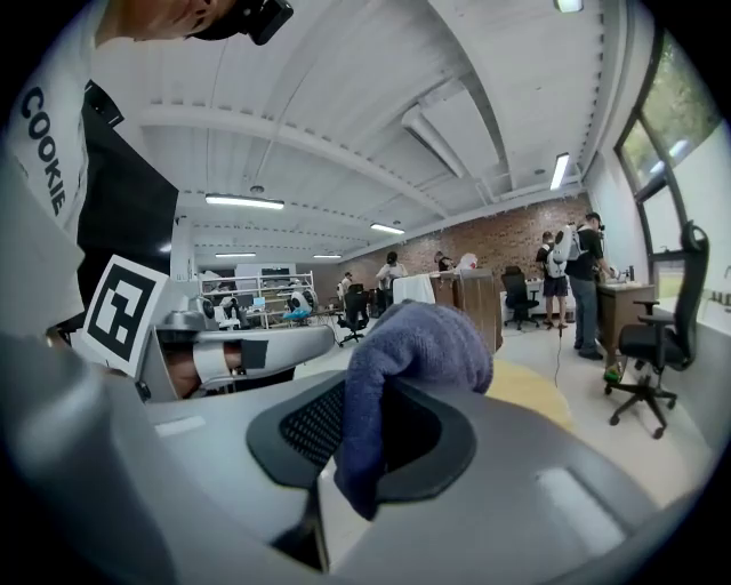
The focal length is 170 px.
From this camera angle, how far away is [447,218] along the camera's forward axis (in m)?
4.253

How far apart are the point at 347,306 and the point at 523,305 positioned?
10.730 feet

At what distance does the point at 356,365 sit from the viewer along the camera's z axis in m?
0.086

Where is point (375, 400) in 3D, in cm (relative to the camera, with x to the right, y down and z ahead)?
(0.4, 6.0, 8.1)

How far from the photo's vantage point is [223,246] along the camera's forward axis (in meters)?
4.290

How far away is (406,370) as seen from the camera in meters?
0.085

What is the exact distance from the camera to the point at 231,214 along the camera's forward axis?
2910 millimetres

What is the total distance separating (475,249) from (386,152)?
3069 mm

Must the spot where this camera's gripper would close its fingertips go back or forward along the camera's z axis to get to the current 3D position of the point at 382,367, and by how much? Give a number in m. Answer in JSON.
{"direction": "back", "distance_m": 0.023}

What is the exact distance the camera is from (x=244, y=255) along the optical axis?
15.161ft

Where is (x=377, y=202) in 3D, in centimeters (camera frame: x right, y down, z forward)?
(22.8, -184.1, 354.4)

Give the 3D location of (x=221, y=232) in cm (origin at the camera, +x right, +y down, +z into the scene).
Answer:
(-376.3, -140.3, 354.8)

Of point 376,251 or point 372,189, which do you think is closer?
point 372,189

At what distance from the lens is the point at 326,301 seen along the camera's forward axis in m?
5.649

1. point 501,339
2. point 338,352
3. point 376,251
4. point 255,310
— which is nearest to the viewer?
point 501,339

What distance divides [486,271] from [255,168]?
3218 mm

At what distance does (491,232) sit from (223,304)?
623.1cm

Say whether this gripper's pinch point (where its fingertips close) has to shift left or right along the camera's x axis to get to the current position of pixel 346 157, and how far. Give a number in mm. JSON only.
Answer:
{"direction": "left", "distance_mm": 265}

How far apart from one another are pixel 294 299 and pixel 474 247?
4.150 meters

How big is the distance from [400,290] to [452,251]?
370.4cm

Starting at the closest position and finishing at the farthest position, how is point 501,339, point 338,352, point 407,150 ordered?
point 501,339
point 407,150
point 338,352

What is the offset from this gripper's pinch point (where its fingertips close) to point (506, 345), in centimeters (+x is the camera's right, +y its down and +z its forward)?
(189.2, 74.2, 178.2)

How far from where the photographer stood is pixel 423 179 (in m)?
2.814

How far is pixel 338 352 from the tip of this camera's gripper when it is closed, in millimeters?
2964

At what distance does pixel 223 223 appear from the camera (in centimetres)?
315.6

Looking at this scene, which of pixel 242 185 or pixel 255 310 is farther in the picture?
pixel 255 310

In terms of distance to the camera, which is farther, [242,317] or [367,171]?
[242,317]
